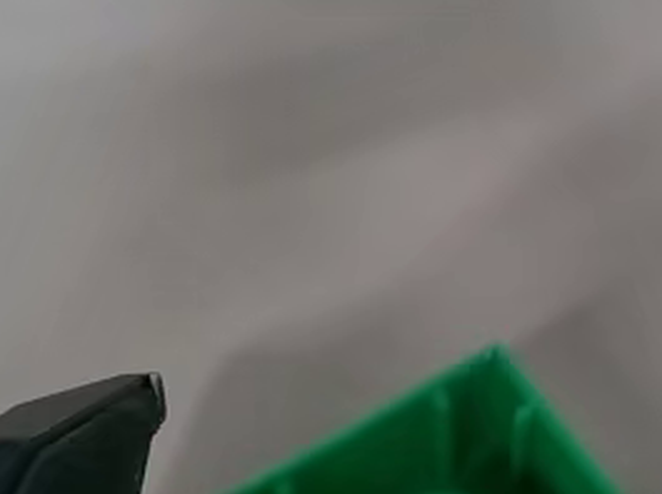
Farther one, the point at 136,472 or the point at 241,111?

point at 241,111

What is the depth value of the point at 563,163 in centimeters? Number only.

14.3

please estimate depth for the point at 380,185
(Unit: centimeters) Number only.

14.5

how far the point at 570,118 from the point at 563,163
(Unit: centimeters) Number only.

1.0

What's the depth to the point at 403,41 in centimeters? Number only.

16.4

